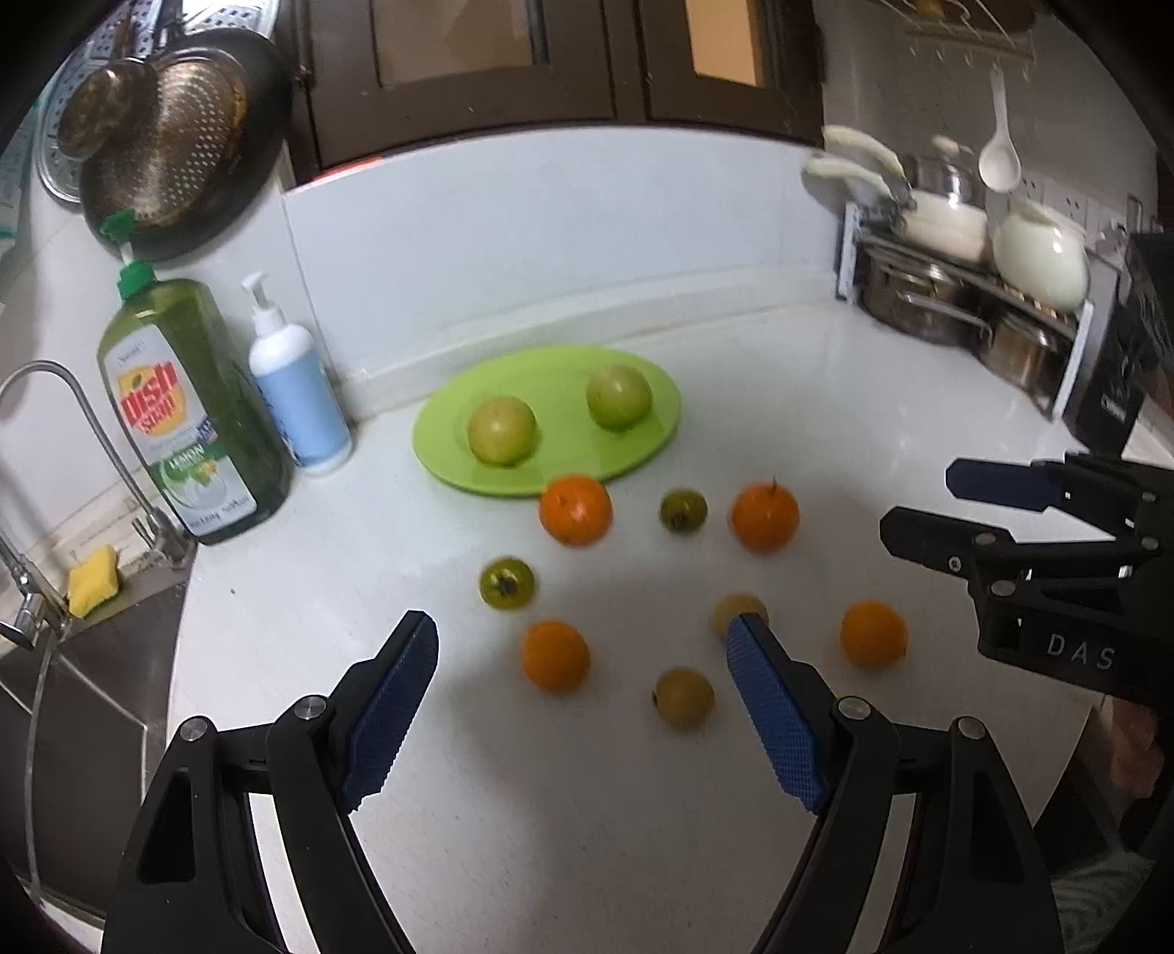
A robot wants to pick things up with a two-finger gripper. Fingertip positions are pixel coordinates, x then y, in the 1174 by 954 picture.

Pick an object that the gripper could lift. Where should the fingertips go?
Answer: [[734, 491], [807, 568]]

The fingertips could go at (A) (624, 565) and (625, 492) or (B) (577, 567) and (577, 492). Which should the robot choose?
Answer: B

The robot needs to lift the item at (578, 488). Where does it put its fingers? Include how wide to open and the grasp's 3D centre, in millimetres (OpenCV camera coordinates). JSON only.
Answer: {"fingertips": [[528, 531], [627, 524]], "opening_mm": 60, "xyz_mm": [-2, 18, 270]}

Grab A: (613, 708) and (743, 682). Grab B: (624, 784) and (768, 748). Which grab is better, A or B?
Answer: A

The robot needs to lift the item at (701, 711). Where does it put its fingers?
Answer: [[630, 692], [733, 715]]

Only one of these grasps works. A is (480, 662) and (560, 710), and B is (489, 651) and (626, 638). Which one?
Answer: B

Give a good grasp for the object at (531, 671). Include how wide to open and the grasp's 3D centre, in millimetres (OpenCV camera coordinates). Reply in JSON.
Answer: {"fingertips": [[505, 681], [610, 651]], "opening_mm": 53, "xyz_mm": [-12, 80, 206]}

